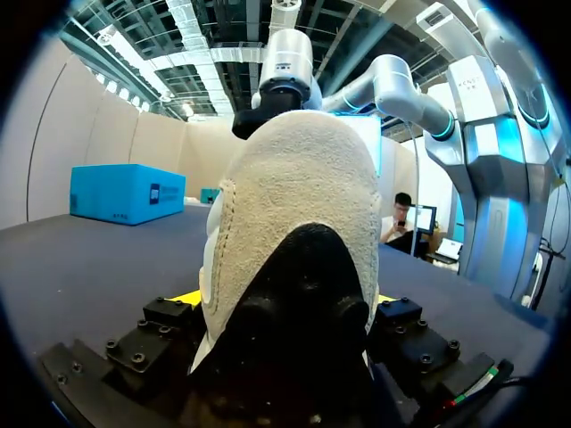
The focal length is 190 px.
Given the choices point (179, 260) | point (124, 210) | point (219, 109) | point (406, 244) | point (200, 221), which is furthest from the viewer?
point (219, 109)

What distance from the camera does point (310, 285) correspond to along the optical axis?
6.2cm

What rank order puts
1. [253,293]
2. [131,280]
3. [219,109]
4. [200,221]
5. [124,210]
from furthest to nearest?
[219,109] > [200,221] > [124,210] > [131,280] > [253,293]

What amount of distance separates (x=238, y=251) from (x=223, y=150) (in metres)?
2.611

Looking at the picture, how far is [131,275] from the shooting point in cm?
14.0

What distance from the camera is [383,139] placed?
2154 mm

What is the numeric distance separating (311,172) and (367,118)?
2070 millimetres

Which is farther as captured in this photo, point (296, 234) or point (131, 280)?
point (131, 280)

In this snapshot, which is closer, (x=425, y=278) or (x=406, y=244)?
(x=425, y=278)

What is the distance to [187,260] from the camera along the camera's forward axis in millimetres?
217

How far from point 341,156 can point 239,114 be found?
250 mm

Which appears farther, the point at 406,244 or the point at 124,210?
the point at 406,244

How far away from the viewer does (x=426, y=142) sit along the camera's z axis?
1.650 ft

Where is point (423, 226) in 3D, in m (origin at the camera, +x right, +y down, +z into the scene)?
(1.798, 0.099, 1.957)

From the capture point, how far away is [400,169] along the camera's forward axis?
230.2cm

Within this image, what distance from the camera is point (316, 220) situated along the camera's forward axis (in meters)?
0.068

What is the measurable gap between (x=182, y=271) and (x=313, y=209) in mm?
181

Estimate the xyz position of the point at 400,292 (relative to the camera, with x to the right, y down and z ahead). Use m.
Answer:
(0.138, 0.089, 0.181)

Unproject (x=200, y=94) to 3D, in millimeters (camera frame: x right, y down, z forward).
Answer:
(-2391, -3550, 4141)

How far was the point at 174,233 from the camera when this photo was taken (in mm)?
341

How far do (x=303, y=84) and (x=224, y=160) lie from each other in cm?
235.3

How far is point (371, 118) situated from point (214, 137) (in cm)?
203.0

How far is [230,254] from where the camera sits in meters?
0.068
